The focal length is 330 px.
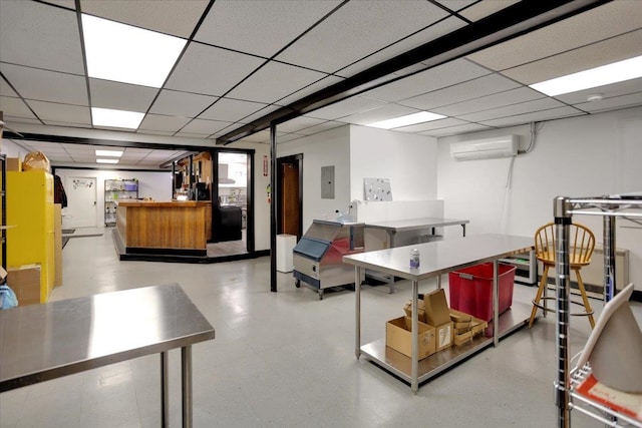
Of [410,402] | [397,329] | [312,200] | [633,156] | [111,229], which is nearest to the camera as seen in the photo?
[410,402]

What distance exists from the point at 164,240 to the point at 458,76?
638 cm

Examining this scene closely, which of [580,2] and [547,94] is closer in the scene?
[580,2]

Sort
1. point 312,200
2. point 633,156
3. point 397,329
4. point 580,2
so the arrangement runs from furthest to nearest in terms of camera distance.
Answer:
point 312,200
point 633,156
point 397,329
point 580,2

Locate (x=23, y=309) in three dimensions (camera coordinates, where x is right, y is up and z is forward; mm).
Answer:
(-1437, -460, 1616)

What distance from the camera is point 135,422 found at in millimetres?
2100

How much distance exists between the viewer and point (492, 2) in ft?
6.73

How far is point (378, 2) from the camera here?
6.69 feet

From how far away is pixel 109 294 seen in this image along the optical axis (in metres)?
1.85

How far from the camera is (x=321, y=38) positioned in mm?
2482

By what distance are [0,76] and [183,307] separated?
337cm

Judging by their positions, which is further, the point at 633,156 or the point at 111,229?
the point at 111,229

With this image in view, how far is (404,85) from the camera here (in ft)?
11.5

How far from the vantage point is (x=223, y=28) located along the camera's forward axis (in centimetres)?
233

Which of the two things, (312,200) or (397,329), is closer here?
(397,329)

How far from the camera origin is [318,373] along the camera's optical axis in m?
2.67

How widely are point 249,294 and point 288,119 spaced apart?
8.23 feet

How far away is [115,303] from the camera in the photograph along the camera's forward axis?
1709 millimetres

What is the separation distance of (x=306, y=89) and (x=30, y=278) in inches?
147

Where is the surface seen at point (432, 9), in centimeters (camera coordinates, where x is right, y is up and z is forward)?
(71, 129, 211)

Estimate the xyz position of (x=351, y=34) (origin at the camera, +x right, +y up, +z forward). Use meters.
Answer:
(0.22, 1.31, 2.43)

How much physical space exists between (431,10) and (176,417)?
10.1ft

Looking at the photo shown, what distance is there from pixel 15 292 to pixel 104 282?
1.75 meters
